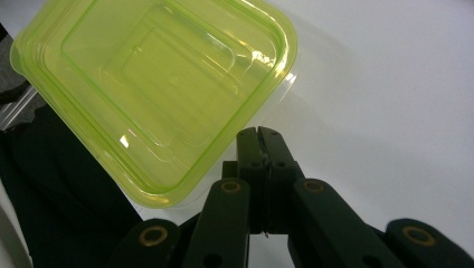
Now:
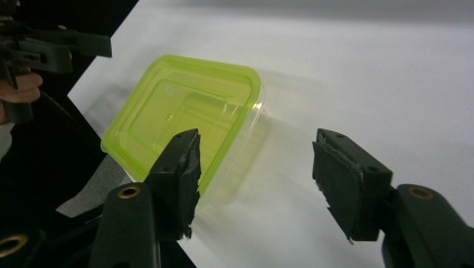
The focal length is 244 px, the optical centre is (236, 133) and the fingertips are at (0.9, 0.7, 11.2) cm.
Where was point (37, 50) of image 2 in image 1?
out of view
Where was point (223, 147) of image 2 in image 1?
[230, 125]
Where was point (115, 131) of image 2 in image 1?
[37, 41]
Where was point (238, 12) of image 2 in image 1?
out of view
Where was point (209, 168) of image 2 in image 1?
[206, 151]
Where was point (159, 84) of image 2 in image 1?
out of view
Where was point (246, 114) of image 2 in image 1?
[273, 86]
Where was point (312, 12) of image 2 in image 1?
out of view
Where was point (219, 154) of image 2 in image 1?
[223, 133]
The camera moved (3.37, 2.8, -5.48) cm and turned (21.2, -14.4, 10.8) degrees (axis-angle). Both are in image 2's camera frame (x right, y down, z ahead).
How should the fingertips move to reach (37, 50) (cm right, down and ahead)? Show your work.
In image 1: out of view, so can't triangulate
Depth by eye: about 21.4 cm
Right of the camera: about -17.7 cm
Down from the camera: about -7.4 cm
From the fingertips = (right, down, depth) - fingertips = (-17.7, -7.4, 21.4) - (0.9, 0.7, 11.2) = (-18.6, -8.1, 10.2) cm
Between the fingers? no
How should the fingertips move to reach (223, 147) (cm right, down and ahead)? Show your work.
In image 1: (230, 125)
Lens distortion: small
Without the rotation = (230, 125) rotated by (-21.2, 14.4, -10.8) degrees = (302, 215)
Disparity in x = 302 - 223 = 79 px
Pixels from centre = 302 - 236 = 66 px
Depth = (focal length * move right - pixels from centre * move ahead) / disparity = (244 * 3.37 - 66 * (-5.48)) / 79 = (822.28 - (-361.68)) / 79 = 1183.96 / 79 = 15.0 cm
Right of the camera = (x - centre x) * depth / focal length = (223 - 236) * 15.0 / 244 = -0.8 cm
Down from the camera = (y - centre y) * depth / focal length = (147 - 133) * 15.0 / 244 = 0.9 cm
From the fingertips = (right, down, depth) - fingertips = (-0.8, 0.9, 15.0) - (0.9, 0.7, 11.2) = (-1.7, 0.2, 3.8) cm
Between the fingers? no
